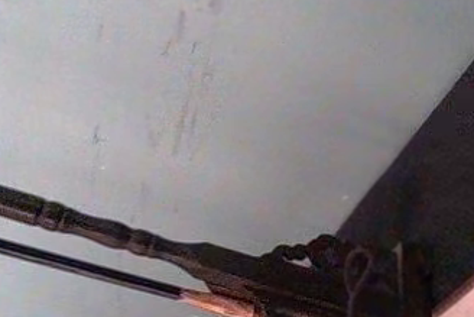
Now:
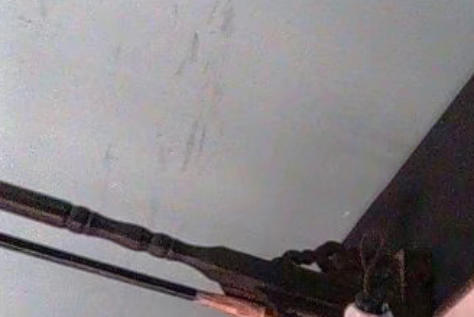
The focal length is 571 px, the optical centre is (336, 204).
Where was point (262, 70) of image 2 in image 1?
[253, 49]
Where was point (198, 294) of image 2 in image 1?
[183, 293]
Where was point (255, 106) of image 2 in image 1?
[246, 87]
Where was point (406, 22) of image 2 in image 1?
out of view
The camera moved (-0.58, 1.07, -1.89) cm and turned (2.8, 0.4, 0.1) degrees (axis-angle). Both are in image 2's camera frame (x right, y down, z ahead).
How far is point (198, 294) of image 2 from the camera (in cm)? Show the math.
Same point in image 1: (183, 293)
Lens distortion: small
Corrected for the turn = (183, 293) rotated by (-2.8, -0.4, -0.1) degrees = (178, 322)
Shift in y = 322 − 294 = 28 px
Pixels from centre = 322 − 204 = 118 px
Depth = (focal length × move down − pixels from centre × move ahead) ÷ shift = (571 × 1.07 − 118 × (-1.89)) ÷ 28 = (610.97 − (-223.02)) ÷ 28 = 833.99 ÷ 28 = 29.8 cm
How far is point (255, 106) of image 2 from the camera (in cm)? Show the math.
Same point in image 1: (246, 87)
Lens distortion: small
Corrected for the turn = (246, 87) rotated by (-2.8, -0.4, -0.1) degrees = (243, 116)
Shift in x = 243 − 255 = -12 px
Pixels from centre = 243 − 336 = -93 px
Depth = (focal length × move right − pixels from centre × move ahead) ÷ shift = (571 × (-0.58) − (-93) × (-1.89)) ÷ (-12) = (-331.18 − 175.77) ÷ (-12) = -506.95 ÷ (-12) = 42.2 cm
